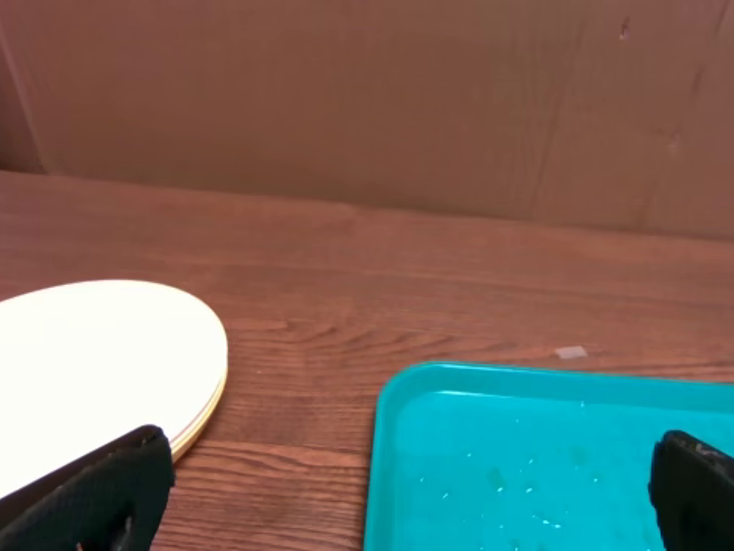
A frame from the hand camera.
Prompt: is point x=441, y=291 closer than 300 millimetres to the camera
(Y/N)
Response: N.

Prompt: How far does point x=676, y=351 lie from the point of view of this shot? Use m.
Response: 0.396 metres.

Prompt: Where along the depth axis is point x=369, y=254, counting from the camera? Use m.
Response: 0.510 metres.

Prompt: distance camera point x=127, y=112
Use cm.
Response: 63.6 centimetres.

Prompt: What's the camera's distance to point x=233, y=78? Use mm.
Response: 587 millimetres.

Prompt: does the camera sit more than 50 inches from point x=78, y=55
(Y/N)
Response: N.

